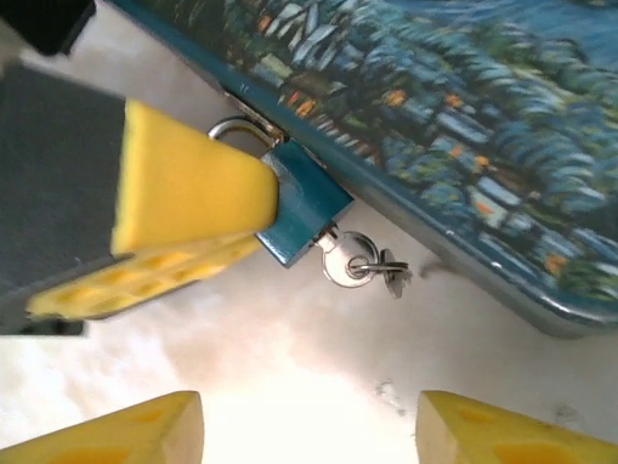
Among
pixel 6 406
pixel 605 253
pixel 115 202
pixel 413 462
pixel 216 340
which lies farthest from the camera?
pixel 6 406

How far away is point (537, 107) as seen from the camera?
7.8 centimetres

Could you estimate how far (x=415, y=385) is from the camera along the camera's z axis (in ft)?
0.49

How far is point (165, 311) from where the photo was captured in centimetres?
20.0

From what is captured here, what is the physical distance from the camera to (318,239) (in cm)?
12.0

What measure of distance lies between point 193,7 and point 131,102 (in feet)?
0.10

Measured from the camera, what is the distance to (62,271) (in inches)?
3.82

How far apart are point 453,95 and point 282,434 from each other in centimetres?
13.0

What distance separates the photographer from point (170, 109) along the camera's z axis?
0.732 feet

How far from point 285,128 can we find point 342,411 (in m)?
0.10

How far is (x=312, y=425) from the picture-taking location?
0.16 metres

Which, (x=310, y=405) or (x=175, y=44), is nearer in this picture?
(x=175, y=44)

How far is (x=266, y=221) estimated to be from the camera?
0.12 meters

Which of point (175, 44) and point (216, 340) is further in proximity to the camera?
point (216, 340)

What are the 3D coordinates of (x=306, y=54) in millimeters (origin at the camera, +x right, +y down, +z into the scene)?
(-1, -37, 99)

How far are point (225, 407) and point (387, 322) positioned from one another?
7.1cm

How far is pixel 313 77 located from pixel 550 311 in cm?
6.1

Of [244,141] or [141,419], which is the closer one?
[141,419]

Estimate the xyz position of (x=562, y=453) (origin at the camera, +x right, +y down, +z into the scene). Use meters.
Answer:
(0.037, 0.032, 0.068)

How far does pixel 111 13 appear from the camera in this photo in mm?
259

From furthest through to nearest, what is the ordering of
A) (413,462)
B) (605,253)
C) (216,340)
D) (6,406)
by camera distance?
(6,406) > (216,340) > (413,462) > (605,253)

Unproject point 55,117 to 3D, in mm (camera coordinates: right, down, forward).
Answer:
(-56, -25, 105)

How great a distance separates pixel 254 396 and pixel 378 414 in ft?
0.15
